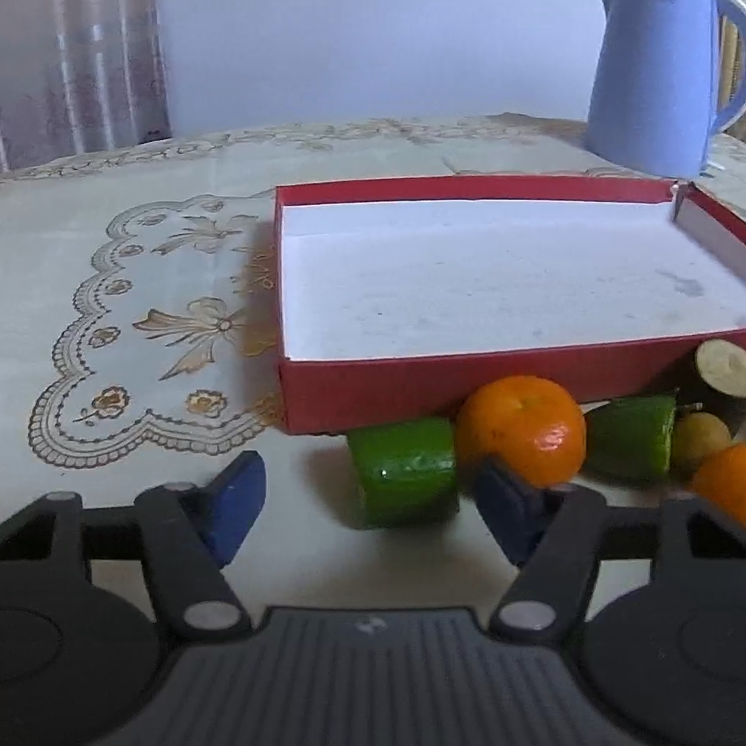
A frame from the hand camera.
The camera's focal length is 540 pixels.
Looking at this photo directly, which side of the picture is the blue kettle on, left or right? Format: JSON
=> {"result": "right"}
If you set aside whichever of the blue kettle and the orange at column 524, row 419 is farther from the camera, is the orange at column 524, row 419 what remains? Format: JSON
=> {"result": "yes"}
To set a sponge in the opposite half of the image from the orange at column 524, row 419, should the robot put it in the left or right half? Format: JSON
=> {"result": "left"}
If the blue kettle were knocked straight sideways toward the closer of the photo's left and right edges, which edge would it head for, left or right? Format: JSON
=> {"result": "right"}
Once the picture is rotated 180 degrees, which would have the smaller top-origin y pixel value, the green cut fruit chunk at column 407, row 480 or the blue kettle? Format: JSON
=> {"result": "the green cut fruit chunk"}
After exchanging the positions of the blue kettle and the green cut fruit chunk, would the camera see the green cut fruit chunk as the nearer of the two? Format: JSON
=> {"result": "no"}
